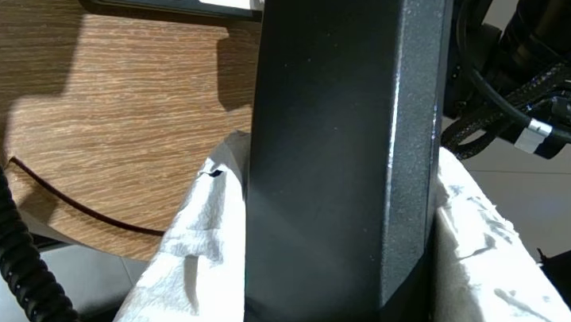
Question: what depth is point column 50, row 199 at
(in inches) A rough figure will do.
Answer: 11

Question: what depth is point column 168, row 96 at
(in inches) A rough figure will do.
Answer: 14

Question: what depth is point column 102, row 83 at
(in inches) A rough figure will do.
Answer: 12

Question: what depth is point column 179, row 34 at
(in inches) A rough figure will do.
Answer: 14

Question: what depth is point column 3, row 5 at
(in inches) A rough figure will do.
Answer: 11

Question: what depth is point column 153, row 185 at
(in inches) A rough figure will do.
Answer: 14

